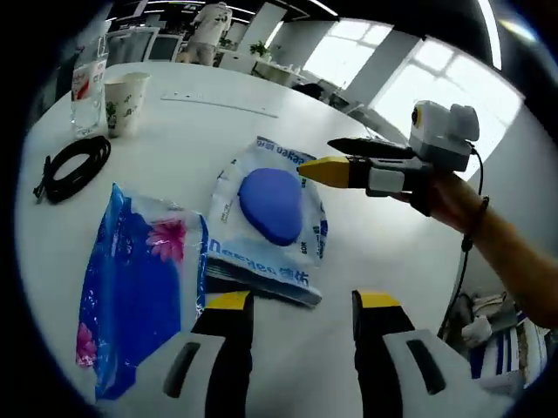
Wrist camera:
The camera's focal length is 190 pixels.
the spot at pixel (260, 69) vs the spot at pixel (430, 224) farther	spot at pixel (260, 69)
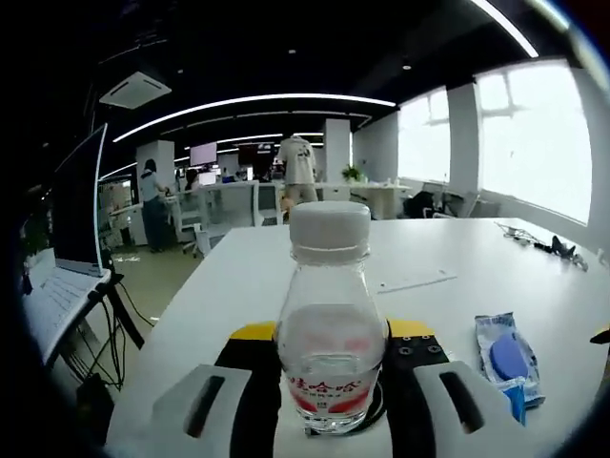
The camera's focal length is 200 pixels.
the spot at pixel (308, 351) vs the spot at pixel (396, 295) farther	spot at pixel (396, 295)
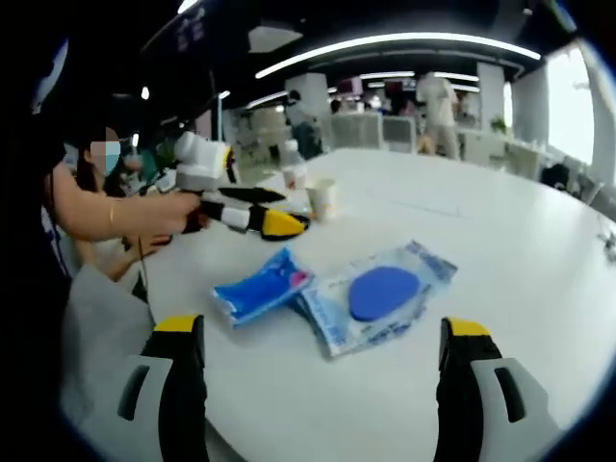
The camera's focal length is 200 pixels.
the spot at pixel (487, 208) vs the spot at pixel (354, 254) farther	spot at pixel (487, 208)
